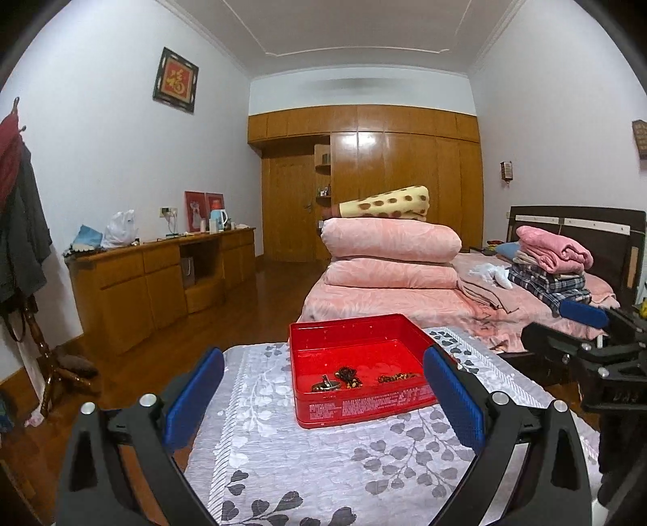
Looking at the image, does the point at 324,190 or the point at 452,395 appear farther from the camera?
the point at 324,190

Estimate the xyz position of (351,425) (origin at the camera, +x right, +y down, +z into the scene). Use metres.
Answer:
(0.039, 0.213, 0.307)

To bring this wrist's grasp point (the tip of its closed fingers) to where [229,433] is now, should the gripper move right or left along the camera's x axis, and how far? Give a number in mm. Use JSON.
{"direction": "left", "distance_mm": 131}

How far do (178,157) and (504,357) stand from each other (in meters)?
2.990

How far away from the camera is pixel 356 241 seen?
1.079 meters

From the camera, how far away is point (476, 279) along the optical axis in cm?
105.6

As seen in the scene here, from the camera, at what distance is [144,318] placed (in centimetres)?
129.7

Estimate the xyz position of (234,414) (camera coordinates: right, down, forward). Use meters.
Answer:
(-0.135, 0.209, 0.315)

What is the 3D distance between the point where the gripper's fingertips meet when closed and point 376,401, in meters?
0.233

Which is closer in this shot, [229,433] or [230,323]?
[229,433]

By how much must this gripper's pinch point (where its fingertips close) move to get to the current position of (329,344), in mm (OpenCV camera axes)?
(12, 114, 391)

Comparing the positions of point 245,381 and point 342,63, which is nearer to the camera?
point 245,381

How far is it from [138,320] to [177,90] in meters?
2.289

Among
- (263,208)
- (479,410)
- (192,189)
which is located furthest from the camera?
(263,208)

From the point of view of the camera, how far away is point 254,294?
2.439 meters

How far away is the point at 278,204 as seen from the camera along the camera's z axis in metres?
4.058

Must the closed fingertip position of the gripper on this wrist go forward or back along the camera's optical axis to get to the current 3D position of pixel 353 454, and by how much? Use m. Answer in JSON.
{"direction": "forward", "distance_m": 0.121}

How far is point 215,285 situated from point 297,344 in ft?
5.957

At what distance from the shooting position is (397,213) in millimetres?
1097

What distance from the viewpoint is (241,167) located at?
10.896 feet

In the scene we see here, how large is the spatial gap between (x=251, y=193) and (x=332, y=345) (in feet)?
12.189

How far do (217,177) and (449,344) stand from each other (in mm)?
3125

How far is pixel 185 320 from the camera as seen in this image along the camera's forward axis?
1.724 metres

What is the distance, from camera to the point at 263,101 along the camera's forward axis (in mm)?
3200

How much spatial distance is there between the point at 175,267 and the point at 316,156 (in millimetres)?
2780

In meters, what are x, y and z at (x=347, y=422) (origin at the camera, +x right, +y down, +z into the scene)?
(0.033, 0.206, 0.305)

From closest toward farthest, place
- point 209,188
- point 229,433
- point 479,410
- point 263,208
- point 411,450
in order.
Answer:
point 479,410 → point 411,450 → point 229,433 → point 209,188 → point 263,208
